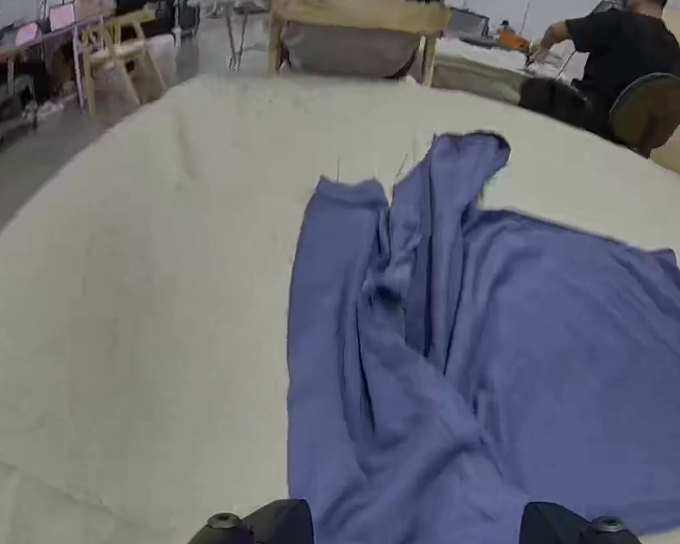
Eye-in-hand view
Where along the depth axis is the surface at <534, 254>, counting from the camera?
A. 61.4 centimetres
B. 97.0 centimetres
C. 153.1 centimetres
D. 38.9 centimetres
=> D
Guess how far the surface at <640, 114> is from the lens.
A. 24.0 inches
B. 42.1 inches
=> B
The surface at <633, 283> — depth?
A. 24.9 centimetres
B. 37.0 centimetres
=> B
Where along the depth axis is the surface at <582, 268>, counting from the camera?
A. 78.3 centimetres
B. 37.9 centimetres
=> B
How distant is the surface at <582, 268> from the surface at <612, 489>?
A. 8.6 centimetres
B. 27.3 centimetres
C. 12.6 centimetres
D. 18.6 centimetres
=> B
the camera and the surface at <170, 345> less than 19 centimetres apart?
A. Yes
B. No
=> B
